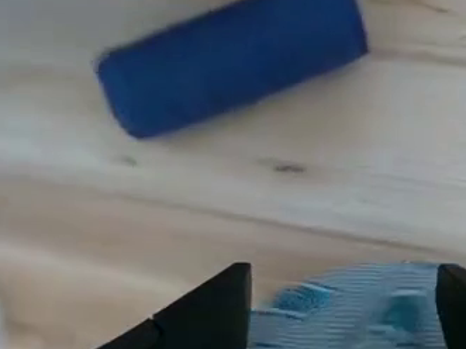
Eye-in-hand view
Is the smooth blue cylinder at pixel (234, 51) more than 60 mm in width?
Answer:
no
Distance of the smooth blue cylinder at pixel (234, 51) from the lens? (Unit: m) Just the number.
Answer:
0.177
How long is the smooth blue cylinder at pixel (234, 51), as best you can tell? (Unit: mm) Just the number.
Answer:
107
